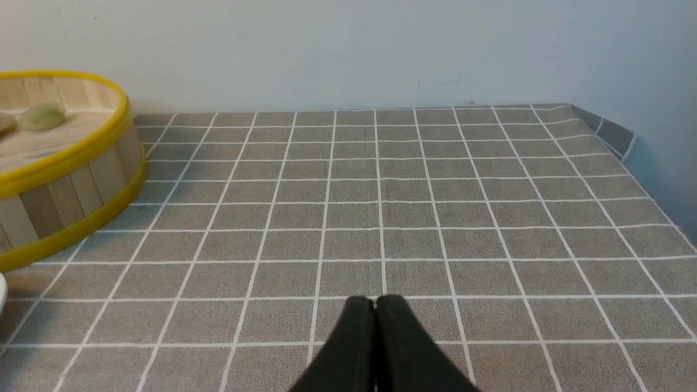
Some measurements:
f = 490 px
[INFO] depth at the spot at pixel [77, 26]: 536mm
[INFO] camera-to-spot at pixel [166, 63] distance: 562mm
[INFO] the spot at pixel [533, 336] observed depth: 298mm
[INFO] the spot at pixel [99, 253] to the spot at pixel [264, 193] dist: 139mm
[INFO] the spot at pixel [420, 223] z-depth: 397mm
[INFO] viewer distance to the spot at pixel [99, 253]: 383mm
